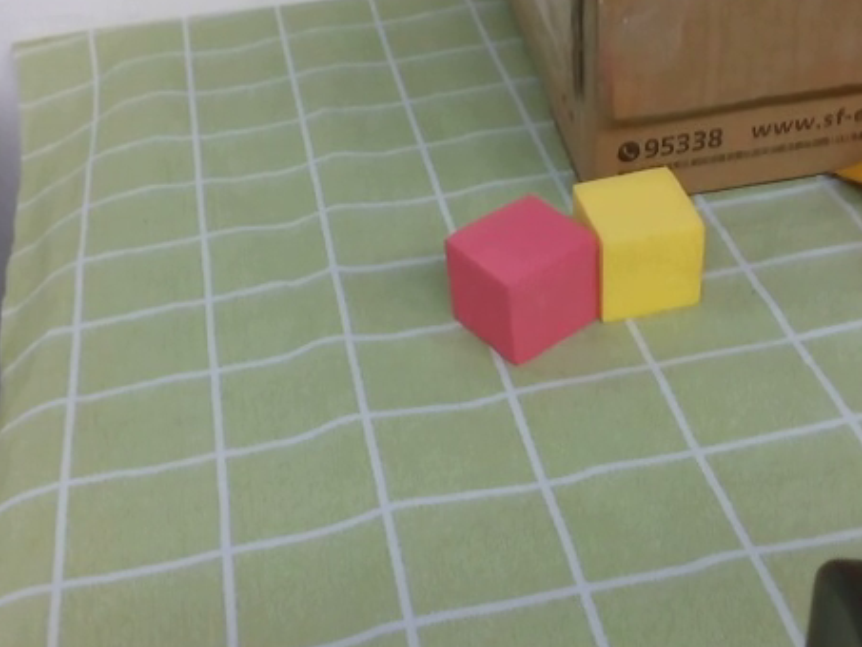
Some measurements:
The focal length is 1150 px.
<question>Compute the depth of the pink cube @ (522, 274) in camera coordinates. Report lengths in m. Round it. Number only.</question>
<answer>0.37</answer>
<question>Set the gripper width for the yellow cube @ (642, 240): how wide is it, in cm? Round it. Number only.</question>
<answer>4</answer>
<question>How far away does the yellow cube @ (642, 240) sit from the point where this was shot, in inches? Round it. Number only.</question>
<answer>15</answer>
